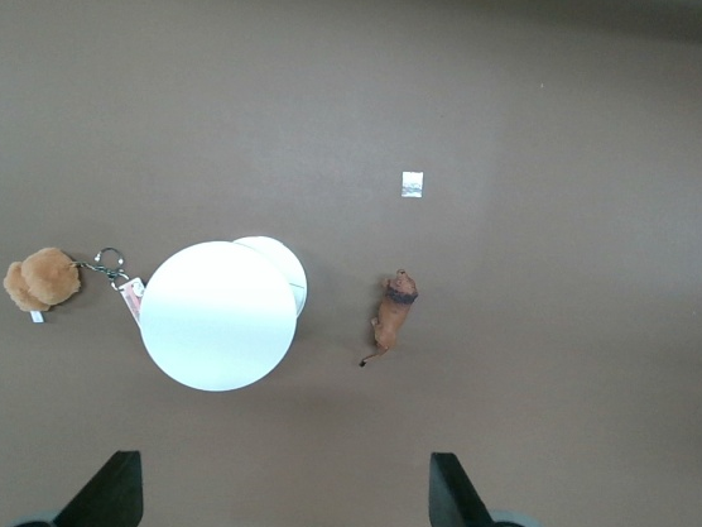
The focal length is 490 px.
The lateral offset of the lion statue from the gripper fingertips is 9.3 cm right.
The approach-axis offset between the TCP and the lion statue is 39.3 cm.
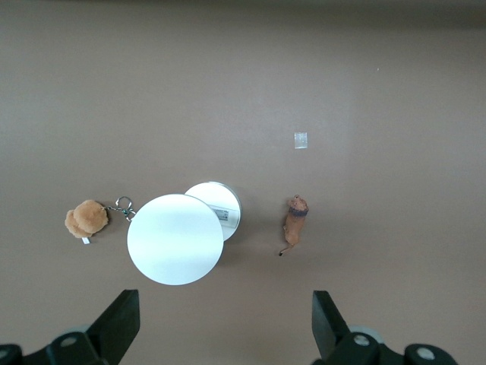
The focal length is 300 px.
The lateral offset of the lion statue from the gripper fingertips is 9.9 cm right.
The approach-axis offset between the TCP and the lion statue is 36.3 cm.
